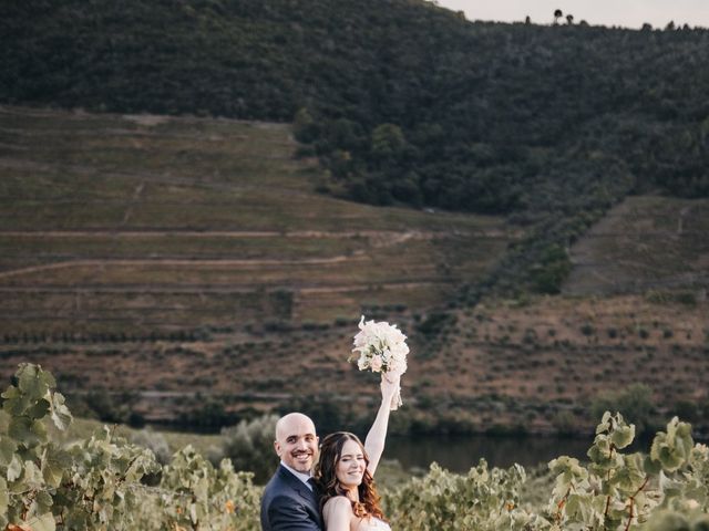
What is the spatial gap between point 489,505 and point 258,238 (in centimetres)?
4855

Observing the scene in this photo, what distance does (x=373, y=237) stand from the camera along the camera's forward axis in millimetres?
59438

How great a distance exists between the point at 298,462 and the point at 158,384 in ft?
146

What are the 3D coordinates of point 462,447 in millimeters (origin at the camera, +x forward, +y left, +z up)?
(43531, -3549, -5987)

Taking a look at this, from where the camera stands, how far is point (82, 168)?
64.2 m

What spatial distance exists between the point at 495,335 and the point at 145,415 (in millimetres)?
13351

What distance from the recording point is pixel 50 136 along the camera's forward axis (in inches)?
2616

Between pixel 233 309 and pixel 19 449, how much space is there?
49.4m

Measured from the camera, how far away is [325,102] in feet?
249

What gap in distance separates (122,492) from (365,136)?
66180 millimetres

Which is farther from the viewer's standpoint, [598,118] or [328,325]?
[598,118]

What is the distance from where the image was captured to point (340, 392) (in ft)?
158

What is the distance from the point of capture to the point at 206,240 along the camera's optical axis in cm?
5831

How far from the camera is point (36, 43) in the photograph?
246ft

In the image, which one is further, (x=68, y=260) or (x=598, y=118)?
(x=598, y=118)

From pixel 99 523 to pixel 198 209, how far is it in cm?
5436

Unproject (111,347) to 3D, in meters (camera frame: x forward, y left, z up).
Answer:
(51.19, 9.39, -3.19)

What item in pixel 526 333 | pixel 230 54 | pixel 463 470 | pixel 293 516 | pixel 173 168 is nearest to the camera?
pixel 293 516

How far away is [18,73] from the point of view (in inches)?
2847

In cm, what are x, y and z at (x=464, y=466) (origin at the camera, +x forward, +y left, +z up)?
(3994, -332, -606)

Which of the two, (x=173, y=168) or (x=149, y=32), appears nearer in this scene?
(x=173, y=168)

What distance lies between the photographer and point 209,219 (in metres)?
60.2

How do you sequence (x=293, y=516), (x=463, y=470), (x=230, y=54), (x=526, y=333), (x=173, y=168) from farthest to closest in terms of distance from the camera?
(x=230, y=54) → (x=173, y=168) → (x=526, y=333) → (x=463, y=470) → (x=293, y=516)
